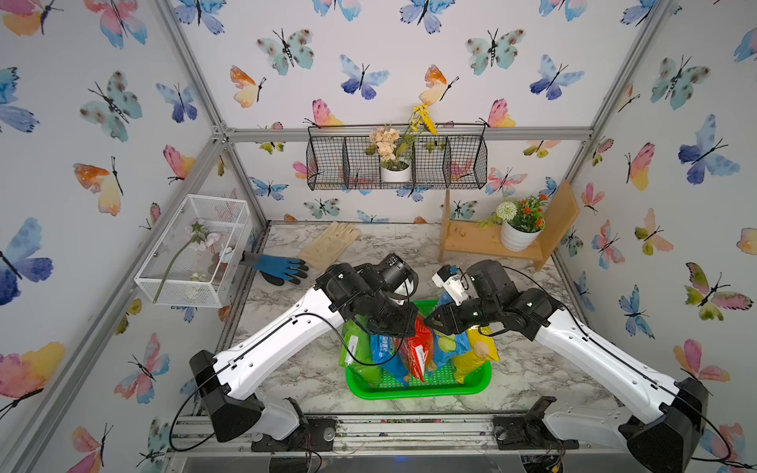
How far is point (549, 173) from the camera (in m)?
1.075
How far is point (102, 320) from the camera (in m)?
0.529
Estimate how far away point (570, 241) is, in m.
1.119
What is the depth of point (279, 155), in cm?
102.4
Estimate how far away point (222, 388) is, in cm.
38.9
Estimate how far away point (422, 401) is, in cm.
81.2
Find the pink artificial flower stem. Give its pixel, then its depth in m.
(196, 235), 0.754 m
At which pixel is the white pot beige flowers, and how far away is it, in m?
(395, 163), 0.914 m
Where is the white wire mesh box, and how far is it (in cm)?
(194, 261), 74.0 cm
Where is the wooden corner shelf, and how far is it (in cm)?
(457, 235), 109.4 cm
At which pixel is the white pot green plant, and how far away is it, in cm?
(522, 221), 97.8 cm
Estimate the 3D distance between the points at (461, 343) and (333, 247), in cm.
62.9
